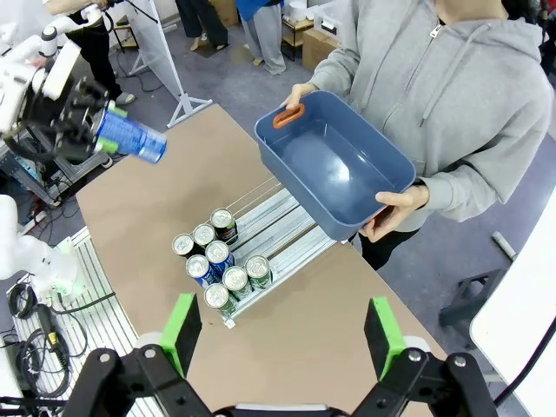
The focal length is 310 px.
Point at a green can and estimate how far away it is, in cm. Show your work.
Pixel: (257, 267)
Edges: (249, 276), (270, 268)
Size in the image = sqrt((270 - 249)**2 + (276 - 268)**2) = 22 px
Physical size ~ 4.7 cm
Depth = focal length * physical size / size in the image = 310 * 4.7 / 22 = 66.2 cm
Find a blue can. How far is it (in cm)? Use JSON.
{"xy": [122, 135], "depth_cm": 44.4}
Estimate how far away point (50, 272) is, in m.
0.800
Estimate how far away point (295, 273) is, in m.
0.778
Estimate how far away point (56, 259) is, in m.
0.828
